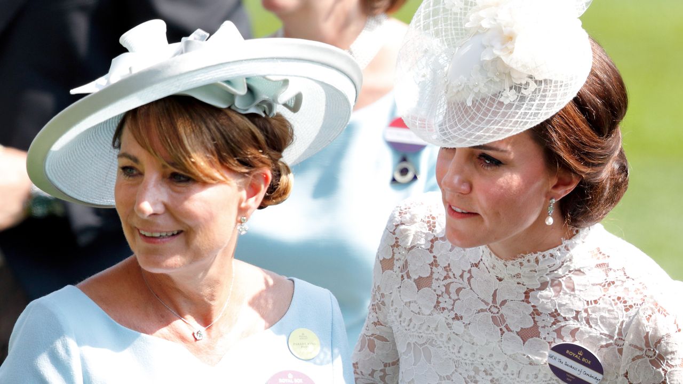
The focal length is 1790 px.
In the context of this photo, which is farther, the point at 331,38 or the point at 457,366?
the point at 331,38

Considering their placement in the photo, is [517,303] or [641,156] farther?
[641,156]

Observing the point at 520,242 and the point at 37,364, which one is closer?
the point at 37,364

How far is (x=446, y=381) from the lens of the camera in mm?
6633

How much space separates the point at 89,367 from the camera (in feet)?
16.1

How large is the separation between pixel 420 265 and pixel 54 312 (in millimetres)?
2222

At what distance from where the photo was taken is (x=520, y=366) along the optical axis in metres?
6.38

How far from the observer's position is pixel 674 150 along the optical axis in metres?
23.1

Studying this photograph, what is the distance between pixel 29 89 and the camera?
629cm

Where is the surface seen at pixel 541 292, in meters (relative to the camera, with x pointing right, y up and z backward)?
(0.71, -0.36, -6.34)

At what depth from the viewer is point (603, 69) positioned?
5.84m

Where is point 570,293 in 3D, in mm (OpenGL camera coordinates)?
(804, -356, -6277)

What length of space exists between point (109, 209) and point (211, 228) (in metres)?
1.64

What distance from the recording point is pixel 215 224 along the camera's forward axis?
199 inches

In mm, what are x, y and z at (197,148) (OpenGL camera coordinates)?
(-392, 120, -4875)

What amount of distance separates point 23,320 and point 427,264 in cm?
223

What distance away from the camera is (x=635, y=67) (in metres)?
27.5

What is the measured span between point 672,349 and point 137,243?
1.88 meters

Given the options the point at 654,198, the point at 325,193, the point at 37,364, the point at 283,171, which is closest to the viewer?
the point at 37,364

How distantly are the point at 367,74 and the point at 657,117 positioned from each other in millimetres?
17160

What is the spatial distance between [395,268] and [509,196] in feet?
3.91

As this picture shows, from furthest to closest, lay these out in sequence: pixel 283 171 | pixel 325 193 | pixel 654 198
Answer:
pixel 654 198, pixel 325 193, pixel 283 171

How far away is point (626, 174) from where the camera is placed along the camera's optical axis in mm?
6391
